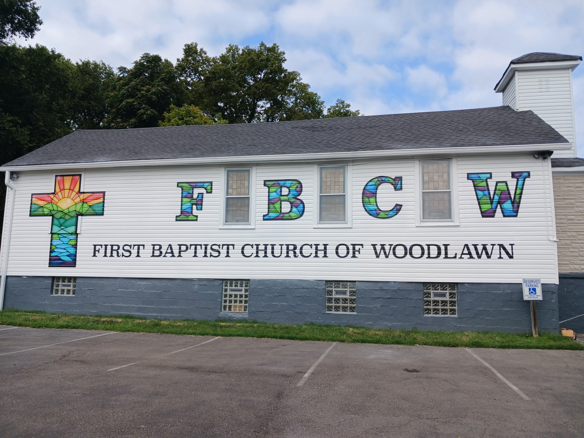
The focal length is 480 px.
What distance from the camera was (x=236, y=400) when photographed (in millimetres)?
6535

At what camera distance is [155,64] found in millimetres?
36719

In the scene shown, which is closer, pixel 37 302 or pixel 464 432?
pixel 464 432

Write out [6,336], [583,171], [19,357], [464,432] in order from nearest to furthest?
[464,432], [19,357], [6,336], [583,171]

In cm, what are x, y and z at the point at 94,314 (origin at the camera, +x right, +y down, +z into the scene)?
(-632, 305, 1529)

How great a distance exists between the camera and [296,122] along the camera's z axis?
17.8 m

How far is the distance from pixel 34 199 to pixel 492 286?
48.4ft

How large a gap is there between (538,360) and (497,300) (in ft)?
10.7

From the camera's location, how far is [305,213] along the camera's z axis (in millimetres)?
14242

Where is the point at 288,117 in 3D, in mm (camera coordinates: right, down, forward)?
(-302, -8587, 40469)

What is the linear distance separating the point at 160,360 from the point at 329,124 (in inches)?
417

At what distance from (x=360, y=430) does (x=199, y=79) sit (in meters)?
41.8

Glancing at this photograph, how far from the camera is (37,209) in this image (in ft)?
53.0

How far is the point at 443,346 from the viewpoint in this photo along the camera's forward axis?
11.4m

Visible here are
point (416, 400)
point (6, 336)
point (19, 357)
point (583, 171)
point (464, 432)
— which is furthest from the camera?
point (583, 171)

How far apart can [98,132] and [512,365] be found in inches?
676

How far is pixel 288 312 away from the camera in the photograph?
14.0 metres

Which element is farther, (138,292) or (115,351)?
(138,292)

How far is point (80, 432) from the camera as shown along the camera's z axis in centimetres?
538

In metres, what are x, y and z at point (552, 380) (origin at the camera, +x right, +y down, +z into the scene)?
(4.30, 2.67, 7.88)

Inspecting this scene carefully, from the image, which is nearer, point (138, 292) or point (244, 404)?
point (244, 404)

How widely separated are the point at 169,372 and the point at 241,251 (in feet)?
21.5

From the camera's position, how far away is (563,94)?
52.6ft
